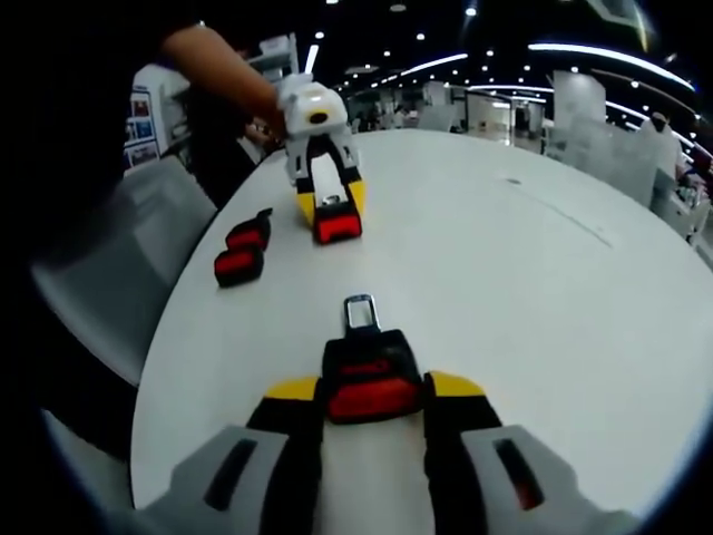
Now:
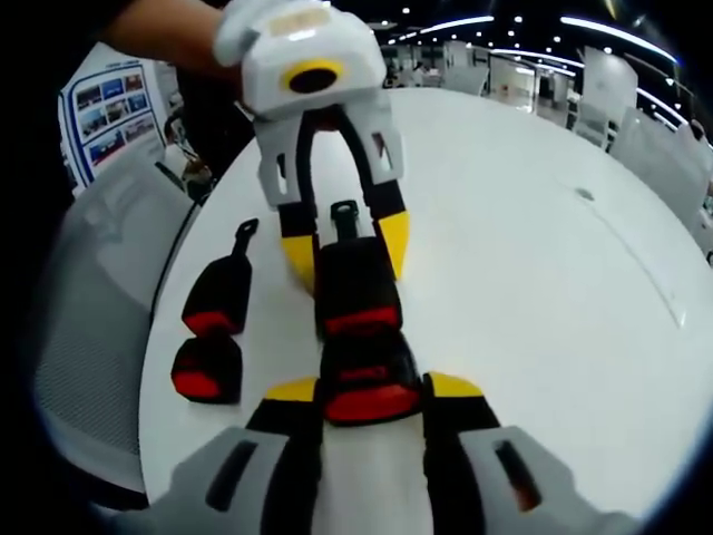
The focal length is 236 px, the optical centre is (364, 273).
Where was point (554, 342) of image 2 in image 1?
[466, 241]
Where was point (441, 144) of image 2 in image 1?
[403, 165]
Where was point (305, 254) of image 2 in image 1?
[310, 203]
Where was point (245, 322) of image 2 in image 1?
[267, 248]
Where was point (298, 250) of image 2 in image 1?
[306, 202]
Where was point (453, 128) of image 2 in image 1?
[415, 155]
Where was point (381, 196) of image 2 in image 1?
[351, 174]
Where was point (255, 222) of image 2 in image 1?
[270, 209]
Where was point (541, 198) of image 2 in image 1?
[471, 186]
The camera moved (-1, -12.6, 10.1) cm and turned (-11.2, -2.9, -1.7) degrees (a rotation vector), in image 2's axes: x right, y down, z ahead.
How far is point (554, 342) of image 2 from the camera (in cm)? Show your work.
Same point in image 1: (466, 241)
Lens distortion: too large to triangulate
Depth ≈ 12.1 cm
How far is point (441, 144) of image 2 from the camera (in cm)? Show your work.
Same point in image 1: (403, 165)
Lens distortion: too large to triangulate
Depth ≈ 36.1 cm
